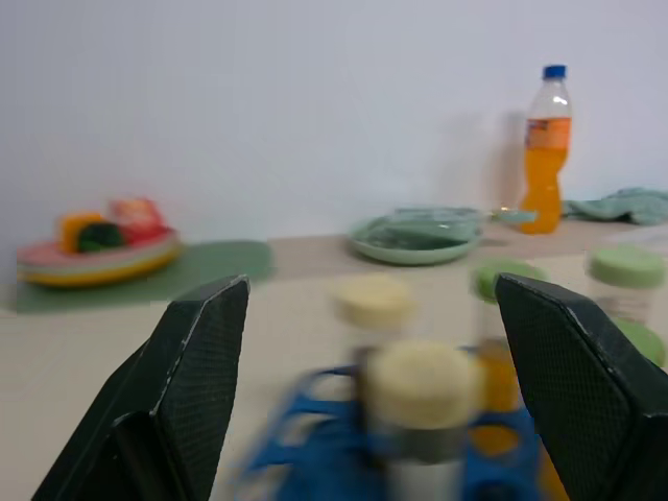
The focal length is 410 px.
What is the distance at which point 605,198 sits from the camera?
702 millimetres

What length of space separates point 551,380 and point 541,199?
0.63 m

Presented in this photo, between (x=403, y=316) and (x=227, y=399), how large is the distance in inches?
4.54

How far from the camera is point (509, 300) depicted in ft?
0.32

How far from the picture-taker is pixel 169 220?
62.6cm

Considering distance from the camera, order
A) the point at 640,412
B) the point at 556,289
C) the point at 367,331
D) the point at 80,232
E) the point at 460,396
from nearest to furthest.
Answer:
the point at 640,412, the point at 556,289, the point at 460,396, the point at 367,331, the point at 80,232

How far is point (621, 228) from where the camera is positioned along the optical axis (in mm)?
641

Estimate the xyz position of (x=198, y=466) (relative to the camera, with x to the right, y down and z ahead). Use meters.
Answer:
(-0.022, 0.035, 0.067)

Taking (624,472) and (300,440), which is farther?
(300,440)

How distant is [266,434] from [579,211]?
2.212 feet

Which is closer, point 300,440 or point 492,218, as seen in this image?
point 300,440

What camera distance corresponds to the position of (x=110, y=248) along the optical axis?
0.51 m

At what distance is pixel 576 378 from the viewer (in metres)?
0.07

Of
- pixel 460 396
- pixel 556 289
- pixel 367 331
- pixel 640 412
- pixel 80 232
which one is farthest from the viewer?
pixel 80 232

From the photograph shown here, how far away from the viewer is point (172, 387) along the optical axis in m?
0.06

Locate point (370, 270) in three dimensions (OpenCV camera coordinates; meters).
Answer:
(0.045, 0.024, 0.528)

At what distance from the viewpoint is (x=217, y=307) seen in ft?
0.27

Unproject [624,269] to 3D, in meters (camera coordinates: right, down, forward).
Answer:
(0.145, 0.009, 0.204)

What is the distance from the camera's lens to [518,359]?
9.2 cm

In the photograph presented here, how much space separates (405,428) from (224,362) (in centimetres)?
7.9

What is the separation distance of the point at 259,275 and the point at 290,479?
356mm

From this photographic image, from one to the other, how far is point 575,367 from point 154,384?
0.07m

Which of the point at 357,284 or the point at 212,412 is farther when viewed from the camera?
the point at 357,284
